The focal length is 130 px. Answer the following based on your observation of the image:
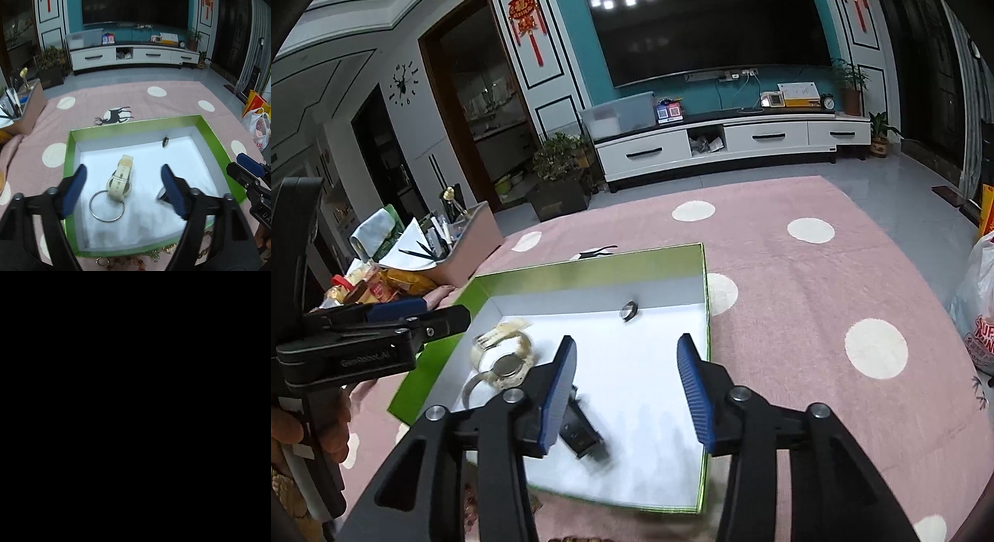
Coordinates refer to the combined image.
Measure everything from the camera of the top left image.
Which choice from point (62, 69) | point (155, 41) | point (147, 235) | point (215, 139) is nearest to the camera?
point (147, 235)

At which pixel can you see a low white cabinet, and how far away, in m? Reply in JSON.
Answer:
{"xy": [134, 55], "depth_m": 1.515}

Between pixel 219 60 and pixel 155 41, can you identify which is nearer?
pixel 155 41

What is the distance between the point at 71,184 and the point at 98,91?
1.323ft

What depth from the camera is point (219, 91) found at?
1.507 metres

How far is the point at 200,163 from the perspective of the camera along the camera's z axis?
10.33 inches

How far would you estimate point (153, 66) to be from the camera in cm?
174.6

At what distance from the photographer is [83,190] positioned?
0.683 feet

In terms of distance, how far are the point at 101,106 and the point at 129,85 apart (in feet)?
0.491

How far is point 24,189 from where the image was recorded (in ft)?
0.598

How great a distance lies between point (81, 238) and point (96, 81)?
1.539m

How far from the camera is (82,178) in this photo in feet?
0.312

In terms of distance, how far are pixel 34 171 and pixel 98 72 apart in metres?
1.676

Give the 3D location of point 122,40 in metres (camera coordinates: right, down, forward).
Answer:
(-0.162, -1.448, 1.549)

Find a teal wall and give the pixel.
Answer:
[74,15]

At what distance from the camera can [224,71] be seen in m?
1.889

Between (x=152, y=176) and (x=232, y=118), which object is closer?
(x=152, y=176)

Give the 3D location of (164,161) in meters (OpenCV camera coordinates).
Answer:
(0.062, 0.055, 0.263)

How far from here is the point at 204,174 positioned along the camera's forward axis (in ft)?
0.802
